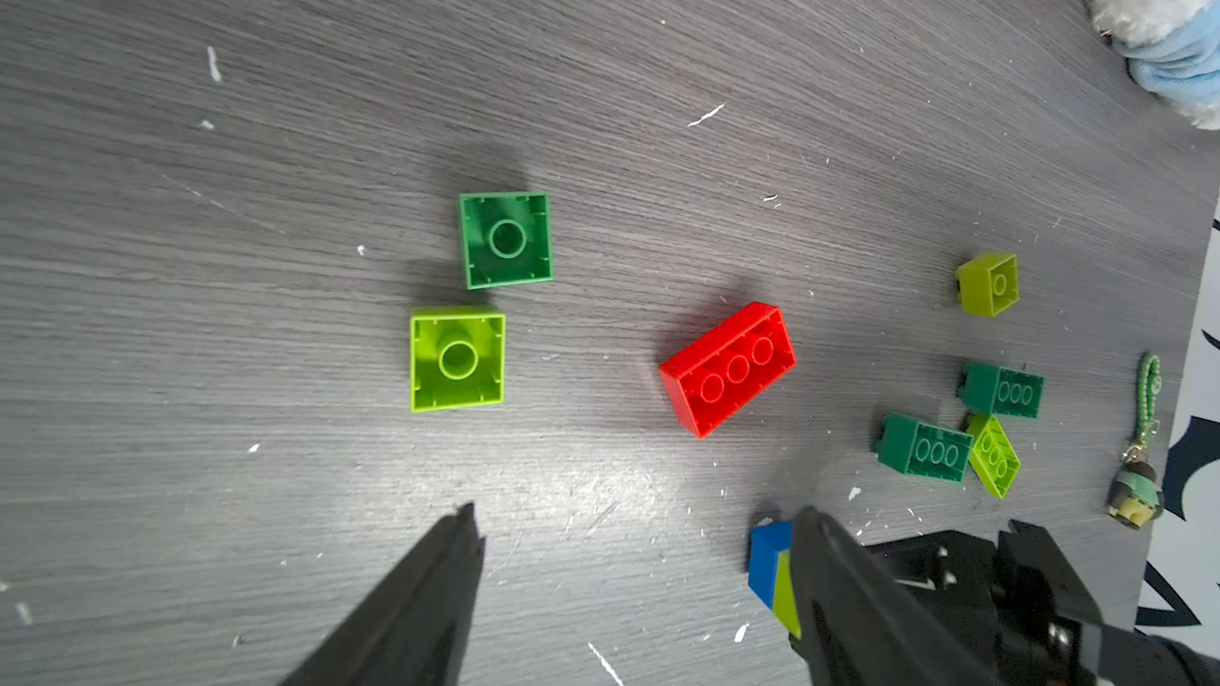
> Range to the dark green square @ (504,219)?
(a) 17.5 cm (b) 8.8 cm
a
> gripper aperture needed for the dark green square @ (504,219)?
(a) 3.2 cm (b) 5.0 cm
a
